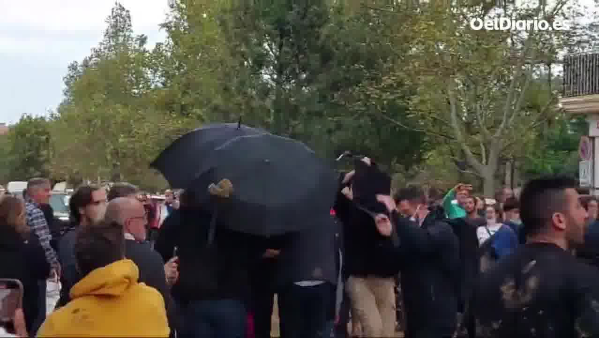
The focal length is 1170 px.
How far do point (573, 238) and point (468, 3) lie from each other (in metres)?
30.6

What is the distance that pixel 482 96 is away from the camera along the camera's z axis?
124 feet

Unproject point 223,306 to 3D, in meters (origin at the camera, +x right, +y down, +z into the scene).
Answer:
(-0.51, 0.92, 7.84)

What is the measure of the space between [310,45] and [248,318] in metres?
33.2

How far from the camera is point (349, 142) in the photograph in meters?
41.7

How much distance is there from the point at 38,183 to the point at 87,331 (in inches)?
366

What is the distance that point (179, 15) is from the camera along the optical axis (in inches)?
2189

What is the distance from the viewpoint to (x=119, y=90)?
206 feet

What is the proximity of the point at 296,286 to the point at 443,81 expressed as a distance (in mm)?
27232

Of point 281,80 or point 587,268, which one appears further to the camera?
point 281,80

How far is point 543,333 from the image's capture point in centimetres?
496

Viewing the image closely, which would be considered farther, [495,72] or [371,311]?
[495,72]

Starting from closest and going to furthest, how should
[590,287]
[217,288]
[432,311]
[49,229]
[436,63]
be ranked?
[590,287] → [217,288] → [432,311] → [49,229] → [436,63]

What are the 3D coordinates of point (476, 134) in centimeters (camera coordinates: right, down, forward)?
(615, -120, 4050)

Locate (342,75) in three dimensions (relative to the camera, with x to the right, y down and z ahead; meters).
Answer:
(1.53, -3.30, 41.12)

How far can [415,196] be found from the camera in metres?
10.8

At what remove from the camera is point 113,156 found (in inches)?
2499

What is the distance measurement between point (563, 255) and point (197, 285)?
11.0 ft

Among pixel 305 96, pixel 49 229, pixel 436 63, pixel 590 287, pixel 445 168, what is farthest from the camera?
pixel 445 168

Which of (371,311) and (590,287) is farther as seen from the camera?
(371,311)

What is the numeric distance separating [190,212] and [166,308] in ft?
4.70

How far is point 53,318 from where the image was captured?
4.67 m

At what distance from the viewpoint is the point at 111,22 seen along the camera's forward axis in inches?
3049
